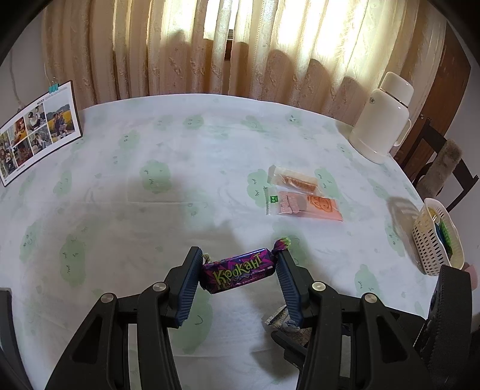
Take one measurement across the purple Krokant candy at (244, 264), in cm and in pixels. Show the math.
Real size ≈ 1.9 cm
Edge pixels: (242, 254), (250, 283)
Size in the image = √((250 − 242)² + (283 − 254)²) = 30 px
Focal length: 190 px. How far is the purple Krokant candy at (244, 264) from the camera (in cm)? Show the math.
Distance = focal length × real size / size in the image = 190 × 1.9 / 30 = 12.0 cm
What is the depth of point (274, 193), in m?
0.25
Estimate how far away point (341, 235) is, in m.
0.23
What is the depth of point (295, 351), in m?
0.11
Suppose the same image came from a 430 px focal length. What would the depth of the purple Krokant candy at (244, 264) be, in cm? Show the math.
Distance = focal length × real size / size in the image = 430 × 1.9 / 30 = 27.2 cm
